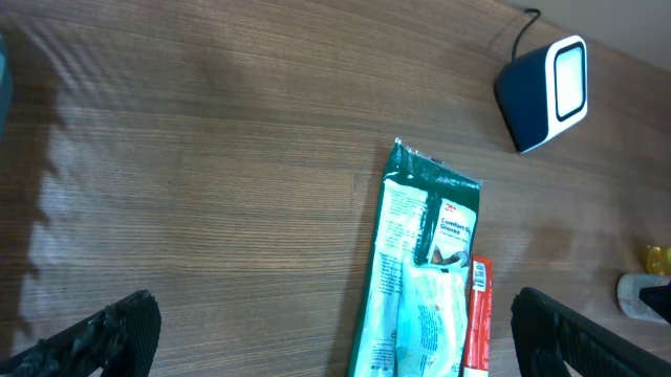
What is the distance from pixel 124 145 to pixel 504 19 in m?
0.518

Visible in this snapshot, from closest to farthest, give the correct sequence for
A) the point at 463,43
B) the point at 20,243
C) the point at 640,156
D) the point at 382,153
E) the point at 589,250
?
the point at 20,243 < the point at 382,153 < the point at 463,43 < the point at 589,250 < the point at 640,156

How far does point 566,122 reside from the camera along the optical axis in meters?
0.413

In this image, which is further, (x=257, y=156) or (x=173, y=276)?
(x=257, y=156)

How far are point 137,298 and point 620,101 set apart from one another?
76.6 cm

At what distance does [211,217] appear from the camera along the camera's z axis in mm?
291

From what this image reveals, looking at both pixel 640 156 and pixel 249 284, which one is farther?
pixel 640 156

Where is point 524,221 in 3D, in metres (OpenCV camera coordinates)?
(0.248, 0.042, 0.448)

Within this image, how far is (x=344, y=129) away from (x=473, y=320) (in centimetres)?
25.3

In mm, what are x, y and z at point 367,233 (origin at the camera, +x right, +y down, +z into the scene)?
(31, 44, 349)

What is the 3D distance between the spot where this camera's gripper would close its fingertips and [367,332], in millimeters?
240

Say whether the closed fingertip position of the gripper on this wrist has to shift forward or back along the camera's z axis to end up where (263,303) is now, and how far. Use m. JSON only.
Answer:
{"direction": "forward", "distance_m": 0.202}

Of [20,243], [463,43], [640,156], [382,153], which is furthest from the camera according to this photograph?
[640,156]

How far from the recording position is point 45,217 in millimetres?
245

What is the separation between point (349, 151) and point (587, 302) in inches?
16.28

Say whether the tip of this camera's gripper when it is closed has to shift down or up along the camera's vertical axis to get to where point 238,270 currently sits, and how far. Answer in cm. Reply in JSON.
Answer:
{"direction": "down", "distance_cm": 3.6}

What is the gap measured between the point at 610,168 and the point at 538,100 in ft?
0.864

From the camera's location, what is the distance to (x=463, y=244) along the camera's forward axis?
0.382 metres

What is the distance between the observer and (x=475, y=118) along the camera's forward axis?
1.436ft

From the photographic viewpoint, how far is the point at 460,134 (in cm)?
42.2

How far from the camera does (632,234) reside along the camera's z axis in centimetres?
54.8

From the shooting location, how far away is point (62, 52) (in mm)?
264

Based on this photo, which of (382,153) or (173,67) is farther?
(382,153)

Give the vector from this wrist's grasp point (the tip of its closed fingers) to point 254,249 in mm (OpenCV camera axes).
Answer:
(-72, 20, 206)

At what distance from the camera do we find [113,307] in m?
0.080

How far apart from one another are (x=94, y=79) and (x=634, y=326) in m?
0.752

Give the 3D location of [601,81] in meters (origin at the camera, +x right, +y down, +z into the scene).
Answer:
(0.450, -0.185, 0.574)
